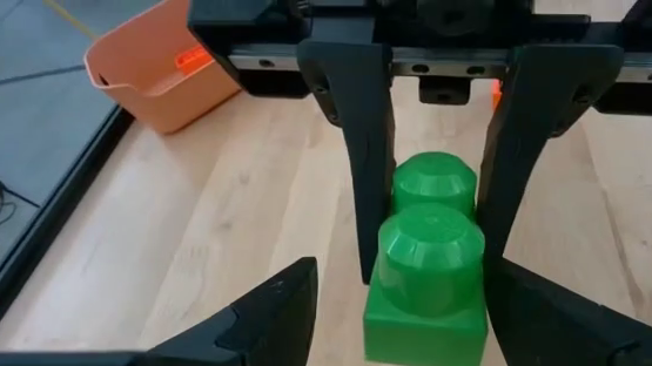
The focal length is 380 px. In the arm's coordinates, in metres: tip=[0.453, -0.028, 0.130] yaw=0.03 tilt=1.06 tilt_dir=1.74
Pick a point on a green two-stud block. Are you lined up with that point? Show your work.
Green two-stud block: pixel (427, 276)
Spot straight below the gripper: (400, 281)
Gap right in the image ≈ 0.010 m
Gap up in the image ≈ -0.010 m
Image right, in the arm's axes = (cos(yaw), sin(yaw)) = (cos(0.03), sin(0.03)) = (1.000, 0.030)
Image up, in the arm's axes = (-sin(yaw), cos(yaw)) = (-0.030, 1.000)
Move = gap right × image right + gap up × image up = 0.010 × (1.000, 0.030) + (-0.010) × (-0.030, 1.000) = (0.010, -0.010) m
Target = tip + move = (0.453, -0.028) + (0.010, -0.010) = (0.463, -0.038) m
Distance to move = √(0.010² + (-0.010)²) = 0.014 m
Lined up (within 0.02 m)? 0.014 < 0.02, so yes
